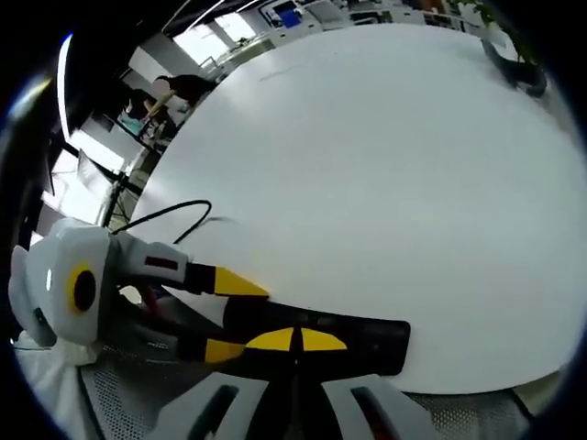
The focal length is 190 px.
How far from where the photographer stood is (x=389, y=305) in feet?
0.384

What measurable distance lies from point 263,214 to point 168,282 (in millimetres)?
118

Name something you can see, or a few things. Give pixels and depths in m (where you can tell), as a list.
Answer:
- black cable (174,208)
- person (179,90)
- remote (367,339): 0.103 m

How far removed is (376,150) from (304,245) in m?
0.118

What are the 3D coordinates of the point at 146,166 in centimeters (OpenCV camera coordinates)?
(-157.7, -72.8, 151.3)

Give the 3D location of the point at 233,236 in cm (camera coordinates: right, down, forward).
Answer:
(-6.9, 0.2, 21.2)

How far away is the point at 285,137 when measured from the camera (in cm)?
23.9

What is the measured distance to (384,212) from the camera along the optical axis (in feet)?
0.471

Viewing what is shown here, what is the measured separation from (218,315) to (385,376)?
0.165 metres

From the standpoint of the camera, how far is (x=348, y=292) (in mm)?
135

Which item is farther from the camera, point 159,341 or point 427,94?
point 427,94

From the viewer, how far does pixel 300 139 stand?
0.223 meters

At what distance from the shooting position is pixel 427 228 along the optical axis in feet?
0.401

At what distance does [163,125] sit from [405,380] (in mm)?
2318

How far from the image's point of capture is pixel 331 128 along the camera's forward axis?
0.207 m

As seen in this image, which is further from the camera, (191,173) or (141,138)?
(141,138)

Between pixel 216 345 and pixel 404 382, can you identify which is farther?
pixel 216 345

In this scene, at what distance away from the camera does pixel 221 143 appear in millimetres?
330
